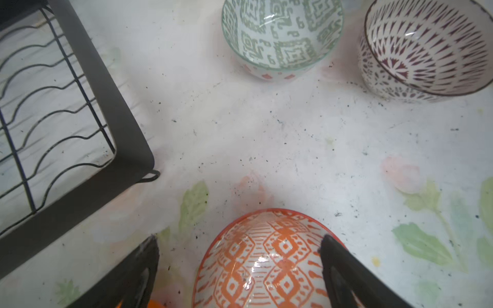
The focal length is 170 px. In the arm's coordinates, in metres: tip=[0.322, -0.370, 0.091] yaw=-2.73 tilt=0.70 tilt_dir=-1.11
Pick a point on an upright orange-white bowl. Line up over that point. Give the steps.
Upright orange-white bowl: at (261, 267)
Going straight down, the gripper lands at: (245, 221)
Gap right in the picture ≈ 0.015 m
Gap up in the picture ≈ -0.038 m
Picture right, in the arm's axes = (cos(yaw), sin(yaw)) = (cos(-2.73), sin(-2.73)) = (-0.916, -0.400)
Picture up, in the arm's axes = (-sin(yaw), cos(yaw)) = (0.400, -0.916)
Move = gap right × picture right + gap up × picture up = 0.015 × (-0.916, -0.400) + (-0.038) × (0.400, -0.916) = (-0.029, 0.029) m
Goal = tip + move = (0.322, -0.370) + (-0.029, 0.029) = (0.293, -0.341) m
Length of the move = √((-0.029)² + 0.029²) = 0.041 m
Lined up to begin with (within 0.02 m)? 0.041 ≥ 0.02, so no
